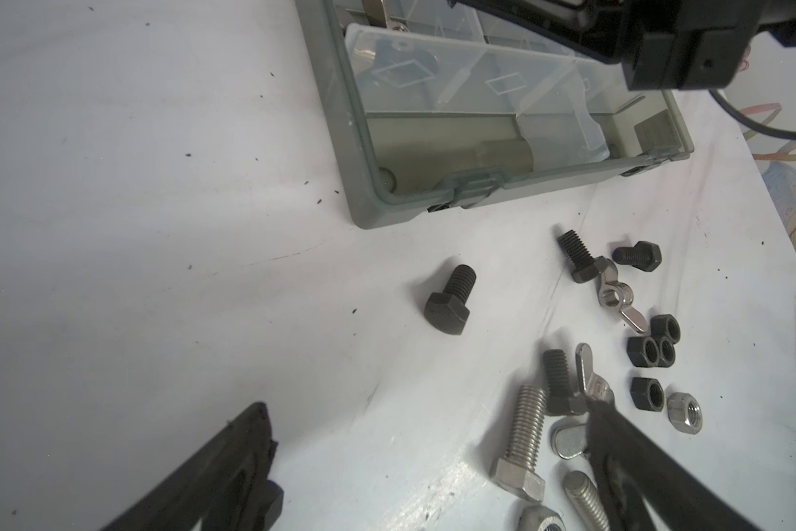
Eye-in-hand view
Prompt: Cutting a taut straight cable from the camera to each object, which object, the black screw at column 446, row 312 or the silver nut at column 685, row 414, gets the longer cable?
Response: the silver nut

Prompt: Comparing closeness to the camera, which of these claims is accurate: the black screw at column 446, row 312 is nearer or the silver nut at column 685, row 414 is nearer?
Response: the black screw is nearer

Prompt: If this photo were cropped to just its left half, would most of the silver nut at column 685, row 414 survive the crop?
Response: no

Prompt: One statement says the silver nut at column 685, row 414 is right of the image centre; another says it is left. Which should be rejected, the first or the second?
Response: the second

